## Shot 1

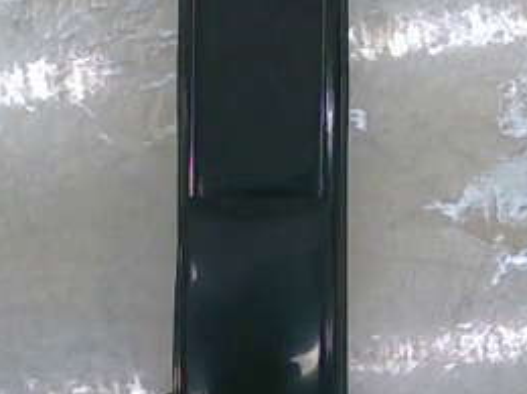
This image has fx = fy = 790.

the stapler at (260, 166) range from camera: 0.141 m
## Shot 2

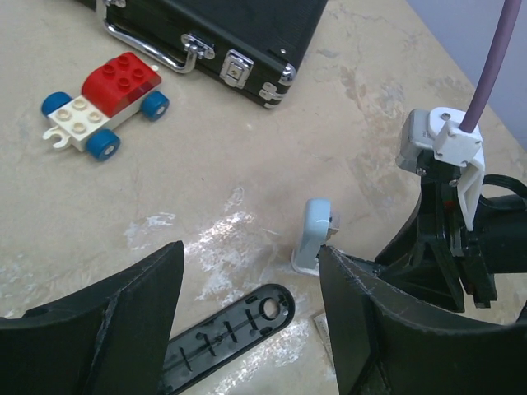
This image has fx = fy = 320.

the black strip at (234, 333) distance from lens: 0.272 m
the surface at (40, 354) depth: 0.054 m
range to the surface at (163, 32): 0.321 m
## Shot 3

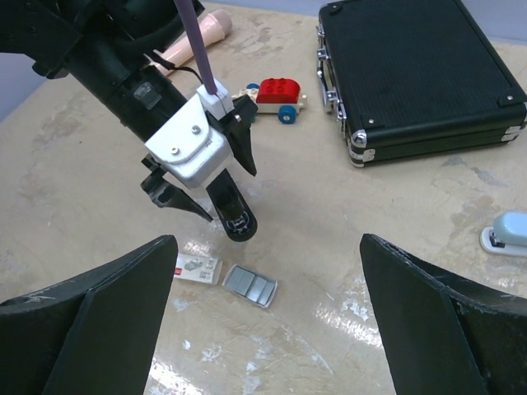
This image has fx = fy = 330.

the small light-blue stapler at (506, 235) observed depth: 0.315 m
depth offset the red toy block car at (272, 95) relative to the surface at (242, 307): 0.096 m
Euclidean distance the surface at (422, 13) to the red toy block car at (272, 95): 0.253 m
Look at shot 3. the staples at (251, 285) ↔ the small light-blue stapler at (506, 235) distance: 0.267 m
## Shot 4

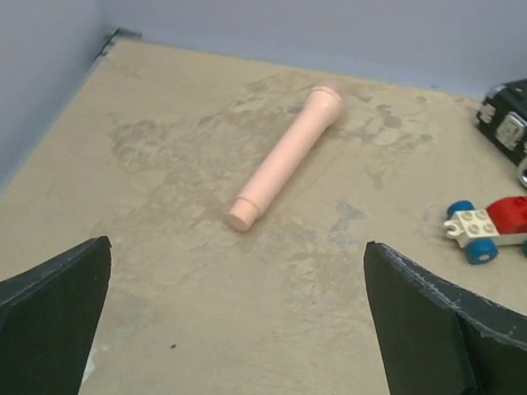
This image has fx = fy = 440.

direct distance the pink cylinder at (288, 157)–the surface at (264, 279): 0.134 m
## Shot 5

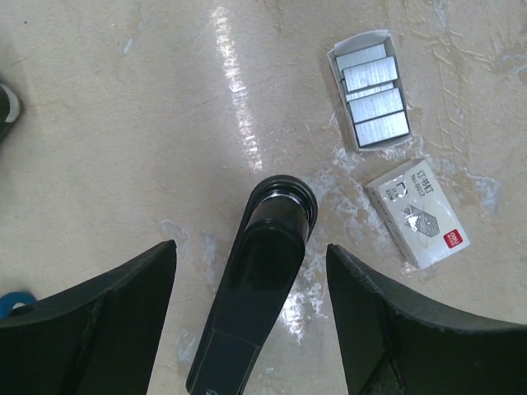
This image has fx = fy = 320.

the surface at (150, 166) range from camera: 0.196 m
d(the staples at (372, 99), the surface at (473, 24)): 0.069 m
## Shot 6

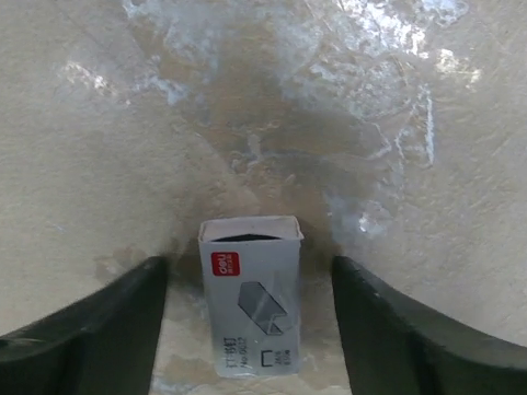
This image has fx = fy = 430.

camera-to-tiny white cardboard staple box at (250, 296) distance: 0.136 m
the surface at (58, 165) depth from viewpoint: 0.136 m
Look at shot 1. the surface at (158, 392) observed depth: 0.198 m
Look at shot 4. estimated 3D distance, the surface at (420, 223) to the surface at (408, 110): 0.191 m
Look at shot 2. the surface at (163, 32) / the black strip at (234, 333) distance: 0.298 m
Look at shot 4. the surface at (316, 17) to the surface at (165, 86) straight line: 0.229 m
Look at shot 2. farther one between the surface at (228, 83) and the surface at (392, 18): The surface at (392, 18)
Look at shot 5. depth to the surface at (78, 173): 0.200 m
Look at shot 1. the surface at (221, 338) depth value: 0.136 m
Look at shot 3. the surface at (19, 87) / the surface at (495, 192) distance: 0.859 m
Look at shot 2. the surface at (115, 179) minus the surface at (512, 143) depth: -0.296 m
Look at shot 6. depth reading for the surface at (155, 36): 0.121 m
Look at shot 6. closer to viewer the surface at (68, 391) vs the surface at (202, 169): The surface at (68, 391)
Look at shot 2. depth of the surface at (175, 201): 0.296 m
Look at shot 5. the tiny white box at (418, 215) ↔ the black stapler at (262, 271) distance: 0.094 m
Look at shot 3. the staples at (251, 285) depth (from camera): 0.368 m
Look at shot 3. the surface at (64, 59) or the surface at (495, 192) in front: The surface at (64, 59)
